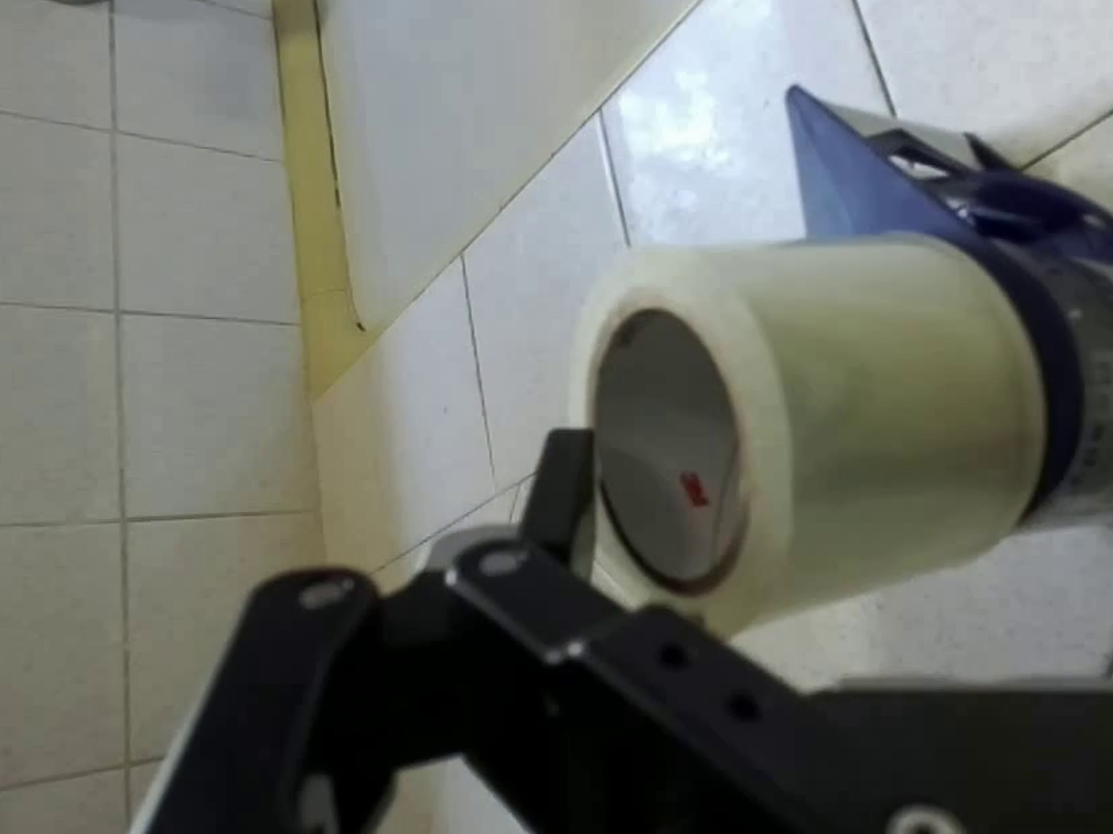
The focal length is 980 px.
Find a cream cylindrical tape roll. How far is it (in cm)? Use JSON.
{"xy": [806, 380], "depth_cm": 12.5}
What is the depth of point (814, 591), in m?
0.14
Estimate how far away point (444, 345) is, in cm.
43.1
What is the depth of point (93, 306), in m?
0.50
